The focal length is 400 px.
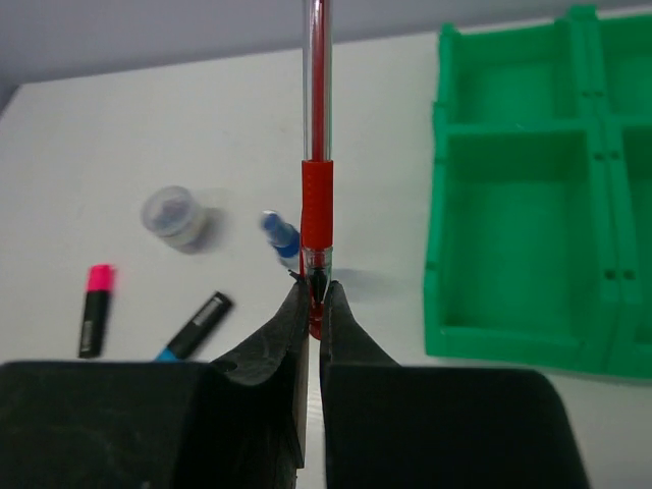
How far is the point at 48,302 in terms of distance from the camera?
477 mm

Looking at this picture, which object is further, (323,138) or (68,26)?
(68,26)

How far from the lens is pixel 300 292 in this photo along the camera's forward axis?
12.9 centimetres

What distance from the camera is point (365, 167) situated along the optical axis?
0.436m

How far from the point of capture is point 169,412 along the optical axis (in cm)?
3.1

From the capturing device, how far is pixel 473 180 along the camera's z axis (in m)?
0.379

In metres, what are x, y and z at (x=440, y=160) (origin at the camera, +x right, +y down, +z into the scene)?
(0.083, -0.064, 0.315)

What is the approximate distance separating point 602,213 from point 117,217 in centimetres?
51.8

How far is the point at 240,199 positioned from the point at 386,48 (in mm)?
269

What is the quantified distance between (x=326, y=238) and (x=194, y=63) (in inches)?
23.26

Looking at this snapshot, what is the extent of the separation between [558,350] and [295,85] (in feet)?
1.412

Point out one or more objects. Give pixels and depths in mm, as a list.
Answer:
- glossy green tray [438,205]: 300 mm
- red pen [317,194]: 131 mm

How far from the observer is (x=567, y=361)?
276mm

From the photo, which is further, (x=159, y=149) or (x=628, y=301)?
(x=159, y=149)

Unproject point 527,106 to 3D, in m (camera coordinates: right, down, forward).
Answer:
(0.199, -0.140, 0.410)

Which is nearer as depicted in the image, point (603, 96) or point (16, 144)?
point (603, 96)

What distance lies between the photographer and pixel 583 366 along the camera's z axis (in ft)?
0.902

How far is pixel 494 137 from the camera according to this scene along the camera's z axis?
31.7 centimetres
